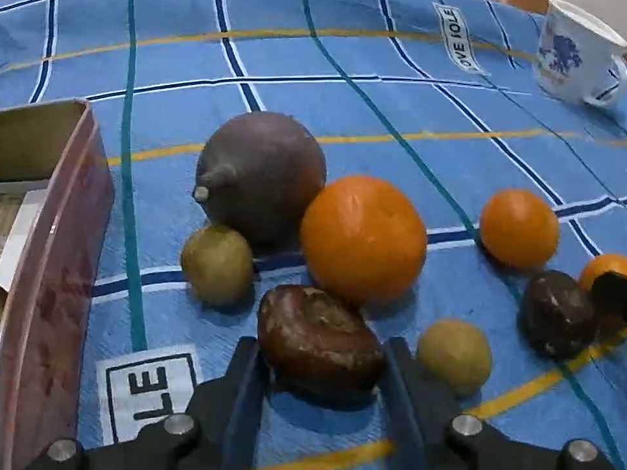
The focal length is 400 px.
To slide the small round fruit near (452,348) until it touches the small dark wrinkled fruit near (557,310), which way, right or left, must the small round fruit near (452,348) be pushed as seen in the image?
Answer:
Right.
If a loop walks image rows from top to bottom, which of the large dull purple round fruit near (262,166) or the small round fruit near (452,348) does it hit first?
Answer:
The large dull purple round fruit.
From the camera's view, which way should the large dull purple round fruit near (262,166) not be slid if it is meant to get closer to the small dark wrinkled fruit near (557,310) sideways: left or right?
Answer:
Left.
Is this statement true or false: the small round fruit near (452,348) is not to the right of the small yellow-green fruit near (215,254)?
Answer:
False.
